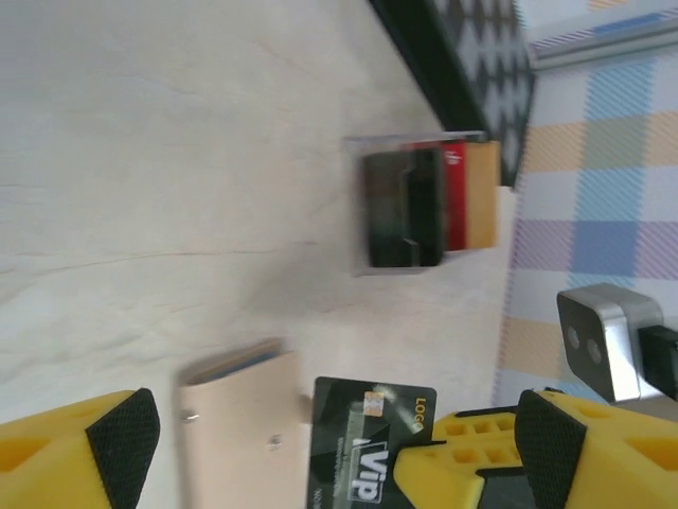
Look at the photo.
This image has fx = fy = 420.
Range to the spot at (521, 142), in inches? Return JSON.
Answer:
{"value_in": 20.8}
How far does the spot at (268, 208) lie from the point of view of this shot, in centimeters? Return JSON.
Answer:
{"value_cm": 25.4}
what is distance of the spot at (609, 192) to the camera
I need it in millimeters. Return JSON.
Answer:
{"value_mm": 667}
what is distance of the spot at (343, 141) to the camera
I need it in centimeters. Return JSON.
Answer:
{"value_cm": 30.7}
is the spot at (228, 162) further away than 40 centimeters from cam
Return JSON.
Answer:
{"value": false}
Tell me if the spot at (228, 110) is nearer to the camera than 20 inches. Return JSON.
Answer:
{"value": true}
